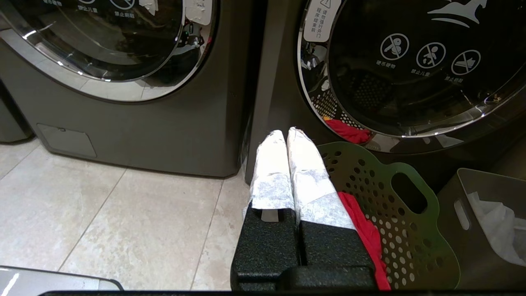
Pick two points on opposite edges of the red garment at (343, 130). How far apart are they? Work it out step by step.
Physical size ~ 11.0 cm
Edge pixels: (328, 125), (368, 139)
Size in the image = sqrt((368 - 328)**2 + (139 - 125)**2) = 42 px
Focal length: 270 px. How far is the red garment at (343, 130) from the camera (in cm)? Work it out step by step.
Distance from the camera = focal length * physical size / size in the image = 270 * 11.0 / 42 = 70.7 cm
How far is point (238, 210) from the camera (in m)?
0.847
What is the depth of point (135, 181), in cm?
85.7
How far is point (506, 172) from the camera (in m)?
0.716
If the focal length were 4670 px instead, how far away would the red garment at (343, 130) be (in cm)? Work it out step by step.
Distance from the camera = focal length * physical size / size in the image = 4670 * 11.0 / 42 = 1223.1 cm
